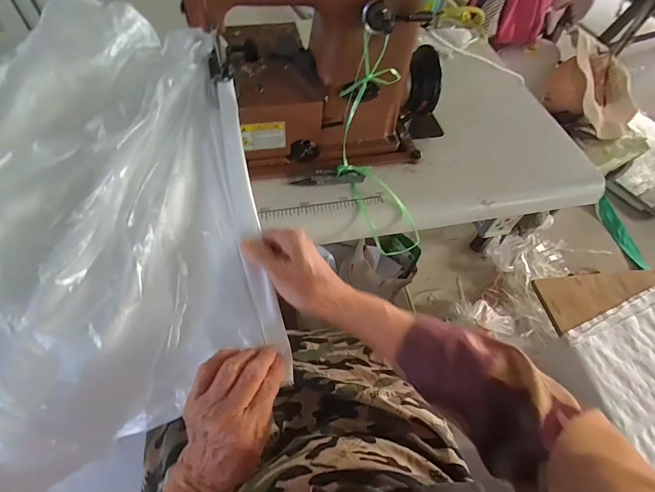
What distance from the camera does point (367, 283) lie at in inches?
37.71

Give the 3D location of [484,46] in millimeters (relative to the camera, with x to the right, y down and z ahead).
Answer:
(313, -399, 703)

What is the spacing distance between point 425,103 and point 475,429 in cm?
41.5

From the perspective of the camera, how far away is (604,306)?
2.142 ft

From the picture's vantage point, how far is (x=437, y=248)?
1.255 metres

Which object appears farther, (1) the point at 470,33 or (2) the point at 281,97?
(1) the point at 470,33

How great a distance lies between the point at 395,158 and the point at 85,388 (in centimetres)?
45.3

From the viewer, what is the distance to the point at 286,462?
41.0cm

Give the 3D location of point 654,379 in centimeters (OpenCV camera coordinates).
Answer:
(53.0, 21.6, 57.0)

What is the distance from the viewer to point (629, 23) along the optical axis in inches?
68.17

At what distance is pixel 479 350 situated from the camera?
316 mm

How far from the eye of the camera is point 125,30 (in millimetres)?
521

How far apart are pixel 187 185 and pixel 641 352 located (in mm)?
757

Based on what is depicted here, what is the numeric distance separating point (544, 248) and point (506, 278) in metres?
0.255

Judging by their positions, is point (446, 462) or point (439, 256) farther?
point (439, 256)

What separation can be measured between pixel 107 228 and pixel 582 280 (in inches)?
30.97

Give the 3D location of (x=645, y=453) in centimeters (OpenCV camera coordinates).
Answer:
(45.6, 29.7, 50.4)

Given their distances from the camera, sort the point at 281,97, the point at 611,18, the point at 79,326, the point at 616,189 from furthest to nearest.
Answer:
the point at 611,18, the point at 616,189, the point at 281,97, the point at 79,326

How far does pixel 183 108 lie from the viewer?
0.402m

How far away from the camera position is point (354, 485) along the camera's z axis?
0.347 metres

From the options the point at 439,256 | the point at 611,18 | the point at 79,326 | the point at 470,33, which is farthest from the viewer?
the point at 611,18

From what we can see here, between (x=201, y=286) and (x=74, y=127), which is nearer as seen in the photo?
(x=201, y=286)

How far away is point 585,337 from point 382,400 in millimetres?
390
